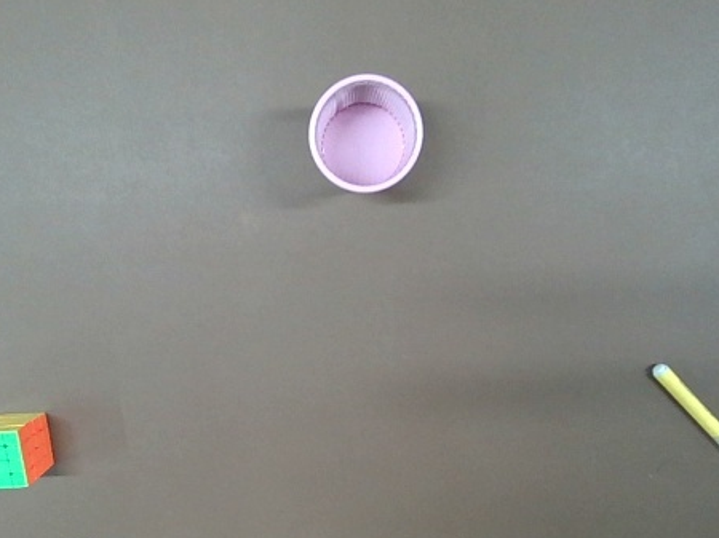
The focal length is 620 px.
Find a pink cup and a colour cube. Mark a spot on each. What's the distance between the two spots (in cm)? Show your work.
Pink cup: at (366, 130), depth ≈ 57.7 cm
Colour cube: at (7, 449), depth ≈ 60.7 cm
Offset across the image ≈ 46.5 cm
Depth offset = 60.7 - 57.7 = 3.0 cm
Total distance = √(offset across the image² + depth offset²) = √(46.5² + 3.0²) = 46.6 cm
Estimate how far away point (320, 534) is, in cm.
67.1
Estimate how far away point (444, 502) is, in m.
0.66
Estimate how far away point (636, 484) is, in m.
0.64
